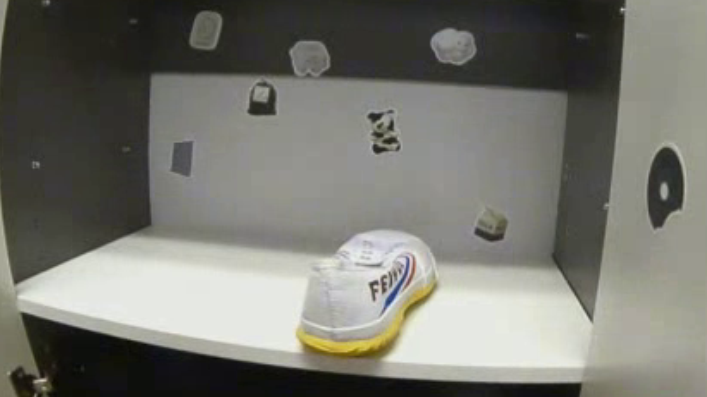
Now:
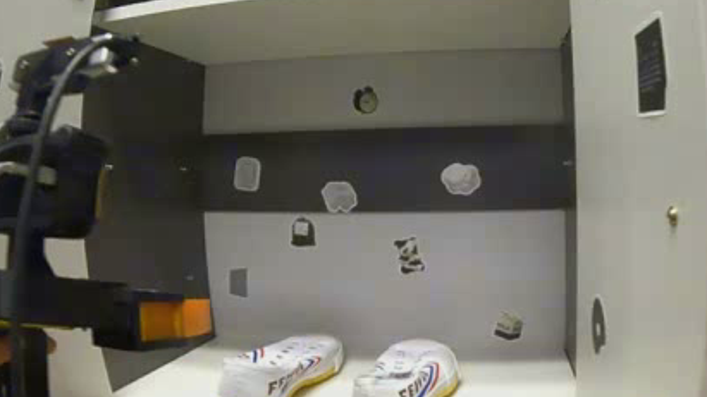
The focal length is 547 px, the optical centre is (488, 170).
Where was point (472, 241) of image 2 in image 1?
[457, 120]
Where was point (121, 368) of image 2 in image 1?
[28, 254]
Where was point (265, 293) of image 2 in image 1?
[212, 171]
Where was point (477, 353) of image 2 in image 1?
[454, 253]
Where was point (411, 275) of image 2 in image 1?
[384, 156]
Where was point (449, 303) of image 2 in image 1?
[426, 191]
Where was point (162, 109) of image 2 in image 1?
out of view
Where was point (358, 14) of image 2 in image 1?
out of view
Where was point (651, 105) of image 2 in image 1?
out of view
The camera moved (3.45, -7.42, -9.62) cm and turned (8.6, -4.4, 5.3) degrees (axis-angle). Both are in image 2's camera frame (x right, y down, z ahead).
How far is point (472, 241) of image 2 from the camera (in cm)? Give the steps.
In image 1: (457, 120)
Lens distortion: too large to triangulate
Estimated depth ≈ 73.5 cm
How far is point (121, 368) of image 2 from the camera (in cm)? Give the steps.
In image 1: (28, 254)
Lens distortion: too large to triangulate
Estimated depth ≈ 48.8 cm
